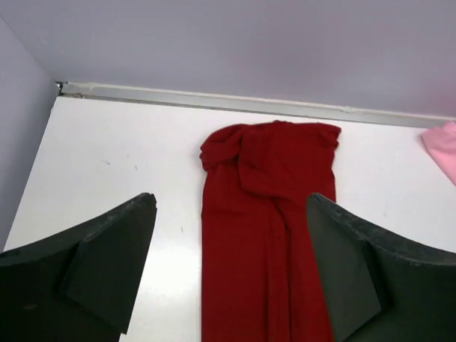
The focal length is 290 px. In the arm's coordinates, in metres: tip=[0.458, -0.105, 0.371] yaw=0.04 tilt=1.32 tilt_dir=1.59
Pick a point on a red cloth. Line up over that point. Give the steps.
Red cloth: pixel (262, 292)
Going straight down, the gripper lands at: (221, 267)
Error right in the image ≈ 0.066 m
Error up in the image ≈ -0.039 m
Image right, in the arm's axes = (cos(yaw), sin(yaw)) = (cos(0.04), sin(0.04)) = (0.999, 0.040)
Image up, in the arm's axes = (-sin(yaw), cos(yaw)) = (-0.040, 0.999)
Move = error right · image right + error up · image up = 0.066 · (0.999, 0.040) + (-0.039) · (-0.040, 0.999) = (0.067, -0.036) m
Goal = tip + move = (0.458, -0.105) + (0.067, -0.036) = (0.525, -0.141) m
Length of the move = √(0.067² + (-0.036)²) = 0.076 m
Lined up already (within 0.02 m)? 0.076 ≥ 0.02, so no
